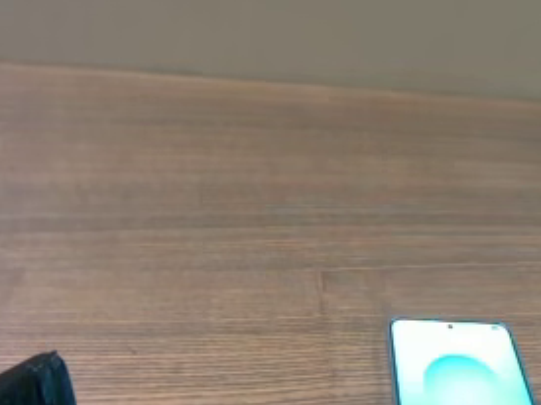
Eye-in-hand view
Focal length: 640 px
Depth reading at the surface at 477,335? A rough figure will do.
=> roughly 0.35m
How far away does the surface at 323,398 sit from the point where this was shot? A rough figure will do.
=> roughly 0.31m
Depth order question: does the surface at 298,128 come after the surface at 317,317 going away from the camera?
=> yes
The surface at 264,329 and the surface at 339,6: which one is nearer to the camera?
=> the surface at 264,329
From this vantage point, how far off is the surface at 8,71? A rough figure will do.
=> roughly 0.59m
